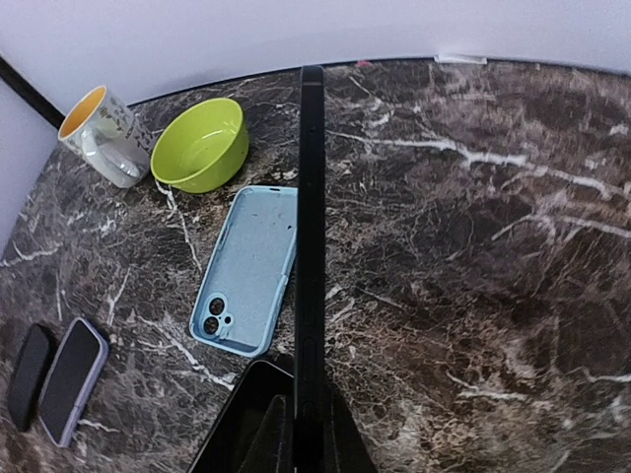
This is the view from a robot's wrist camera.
Hey, which is nearer the camera, pixel (530, 236) or the thin black slab near (311, 246)?
Answer:
thin black slab near (311, 246)
In this image, which is closer: pixel (422, 28) or pixel (425, 238)?
Answer:
pixel (425, 238)
distance from camera to pixel (533, 94) (millimetres)?
Answer:
274
Which is closer to the camera if you compare pixel (109, 148) and pixel (404, 324)?
Answer:
pixel (404, 324)
So how far away from us is pixel (274, 368) in this picture (millimetres)?
Answer:
235
Find the distance between pixel (425, 238) and pixel (109, 148). (Unit: millimetres)
Answer:
344
